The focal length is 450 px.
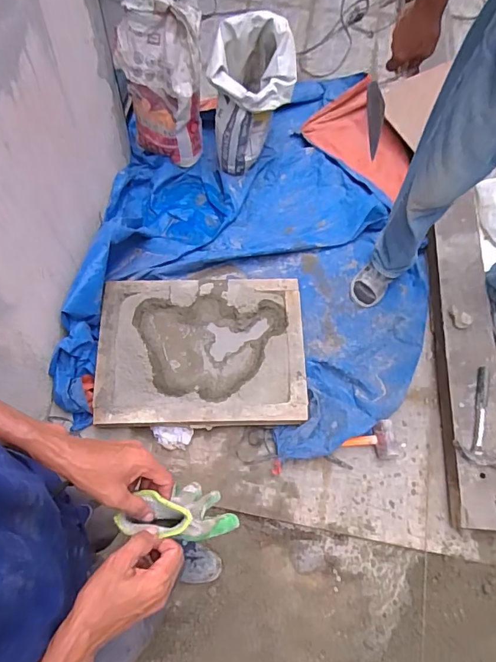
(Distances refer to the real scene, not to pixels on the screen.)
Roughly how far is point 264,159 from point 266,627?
155.4 cm

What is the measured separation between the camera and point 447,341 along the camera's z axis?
1.409m

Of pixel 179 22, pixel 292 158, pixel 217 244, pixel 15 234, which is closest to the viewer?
pixel 15 234

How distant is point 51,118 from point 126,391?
0.770 m

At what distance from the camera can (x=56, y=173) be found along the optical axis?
128.8cm

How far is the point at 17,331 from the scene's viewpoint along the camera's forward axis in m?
1.117

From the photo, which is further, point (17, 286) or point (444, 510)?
point (444, 510)

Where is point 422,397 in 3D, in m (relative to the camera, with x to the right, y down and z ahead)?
(0.549, 0.219, 1.471)

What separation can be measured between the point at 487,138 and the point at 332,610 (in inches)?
47.53

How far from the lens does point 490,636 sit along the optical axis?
3.892ft

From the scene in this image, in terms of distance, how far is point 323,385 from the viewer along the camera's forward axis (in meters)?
1.447

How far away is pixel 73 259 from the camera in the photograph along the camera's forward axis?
4.697ft

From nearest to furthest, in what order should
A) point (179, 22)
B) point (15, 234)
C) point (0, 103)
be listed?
point (0, 103)
point (15, 234)
point (179, 22)

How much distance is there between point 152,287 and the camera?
1.508 meters

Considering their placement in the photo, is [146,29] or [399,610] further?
[146,29]

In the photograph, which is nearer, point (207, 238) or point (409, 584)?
point (409, 584)

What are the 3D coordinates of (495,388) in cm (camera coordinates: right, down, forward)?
(71.0, 17.5, 136.3)

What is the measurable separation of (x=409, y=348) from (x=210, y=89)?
4.126 ft

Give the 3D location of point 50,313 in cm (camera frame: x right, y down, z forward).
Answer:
(-58.4, -5.0, 129.0)

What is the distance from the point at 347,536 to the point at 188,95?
1.443m

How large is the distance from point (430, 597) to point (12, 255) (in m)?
1.421

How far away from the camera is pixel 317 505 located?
1.305 meters

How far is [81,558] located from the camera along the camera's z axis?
1.775 ft
